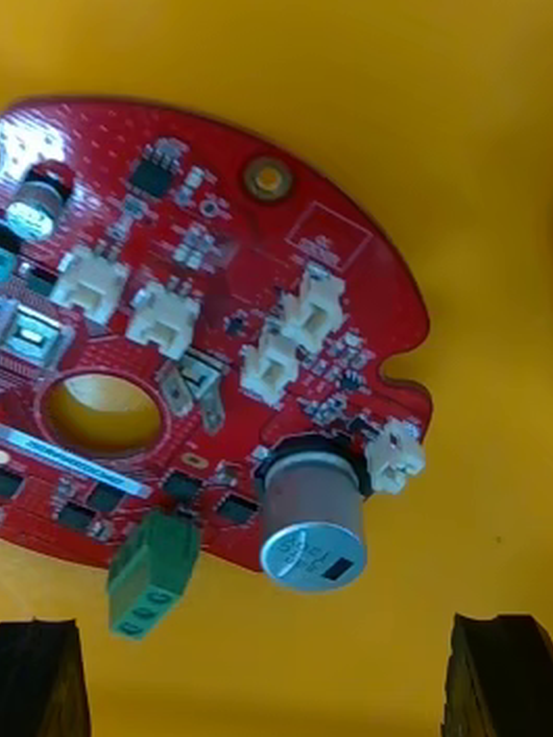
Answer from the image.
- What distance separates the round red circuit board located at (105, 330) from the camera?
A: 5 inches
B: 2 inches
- A
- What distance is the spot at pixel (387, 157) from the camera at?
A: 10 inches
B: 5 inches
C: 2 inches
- B
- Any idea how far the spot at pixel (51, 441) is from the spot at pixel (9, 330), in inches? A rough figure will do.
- 1 inch.
